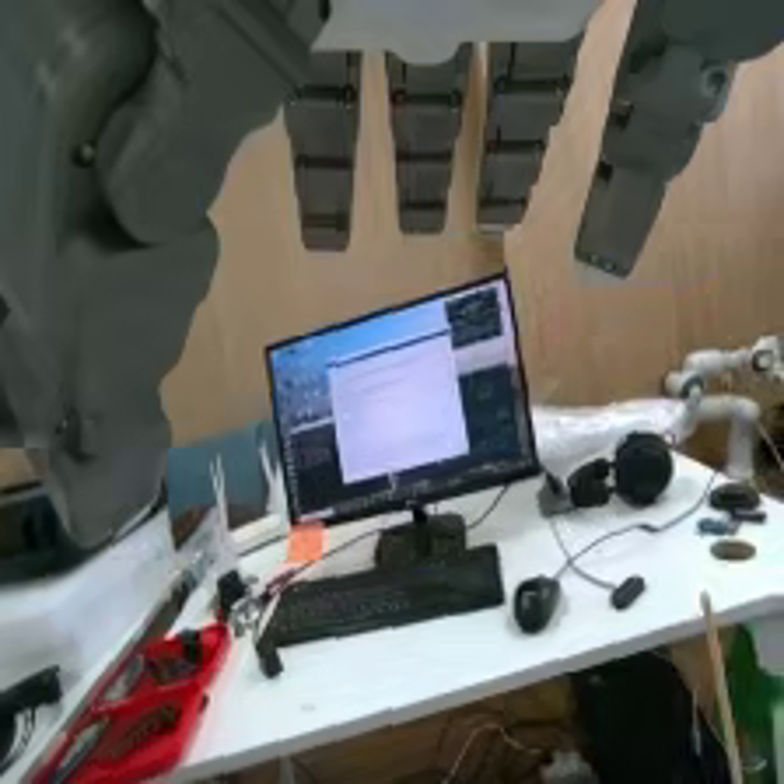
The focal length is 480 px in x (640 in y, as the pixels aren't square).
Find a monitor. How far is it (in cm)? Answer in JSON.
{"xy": [407, 400], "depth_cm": 101.7}
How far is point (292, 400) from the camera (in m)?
1.055
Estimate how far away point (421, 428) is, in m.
1.012
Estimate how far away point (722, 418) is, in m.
2.402
